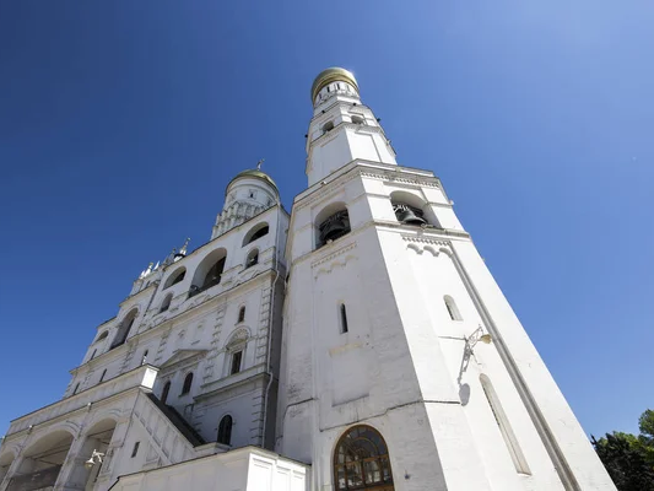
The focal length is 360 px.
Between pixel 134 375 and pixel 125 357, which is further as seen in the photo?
pixel 125 357

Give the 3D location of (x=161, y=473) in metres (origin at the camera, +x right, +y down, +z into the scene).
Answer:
(-4.90, 6.73, 10.68)

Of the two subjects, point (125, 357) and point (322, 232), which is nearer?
point (322, 232)

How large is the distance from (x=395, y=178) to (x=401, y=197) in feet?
3.21

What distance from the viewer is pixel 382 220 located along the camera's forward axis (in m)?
15.2

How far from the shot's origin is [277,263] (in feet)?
73.8

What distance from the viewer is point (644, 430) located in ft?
128

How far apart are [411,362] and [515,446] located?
326 cm

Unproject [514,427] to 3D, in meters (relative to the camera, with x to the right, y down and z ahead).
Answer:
(5.03, 4.87, 9.84)

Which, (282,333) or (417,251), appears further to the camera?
(282,333)

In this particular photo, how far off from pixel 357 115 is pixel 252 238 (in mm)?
11722

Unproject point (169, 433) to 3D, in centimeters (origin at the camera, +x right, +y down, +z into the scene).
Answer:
(-572, 685, 1315)

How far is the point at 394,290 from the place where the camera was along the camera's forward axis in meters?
12.3

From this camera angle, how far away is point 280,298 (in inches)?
818

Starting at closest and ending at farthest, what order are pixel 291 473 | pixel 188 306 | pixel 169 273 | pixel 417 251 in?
pixel 291 473
pixel 417 251
pixel 188 306
pixel 169 273

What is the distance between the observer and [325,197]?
18734 millimetres

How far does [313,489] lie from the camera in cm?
995

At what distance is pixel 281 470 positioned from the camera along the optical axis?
965 cm

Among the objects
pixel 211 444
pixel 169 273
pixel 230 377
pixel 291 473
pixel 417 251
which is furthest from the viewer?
pixel 169 273

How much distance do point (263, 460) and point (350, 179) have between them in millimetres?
12640

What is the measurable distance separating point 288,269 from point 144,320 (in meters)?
15.3

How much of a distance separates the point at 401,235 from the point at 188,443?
10841mm

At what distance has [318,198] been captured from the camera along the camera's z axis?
19.0 metres
